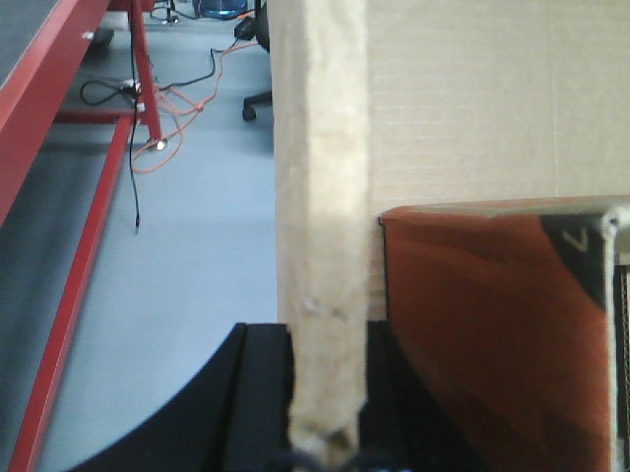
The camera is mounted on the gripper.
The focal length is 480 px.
Operator: From the camera, how far is the spot at column 429, row 445, in inches?
Robot: 2.8
Operator: Depth of the spot at column 380, row 138 from the viewer, in inches?
Robot: 10.2
Operator: Tell me how far it is between the spot at column 585, row 106 and the spot at column 380, row 138. I need it in inches.
Robot: 4.7
Operator: What's the extra depth of the spot at column 585, row 106 beyond the spot at column 333, row 69, in inches?
Robot: 7.3
Operator: closer to camera: the spot at column 546, row 211 or the spot at column 557, row 14?
Robot: spot at column 546, row 211
Operator: How far is the spot at column 124, row 268 from me, looking through this camera, in inches?
Robot: 55.5
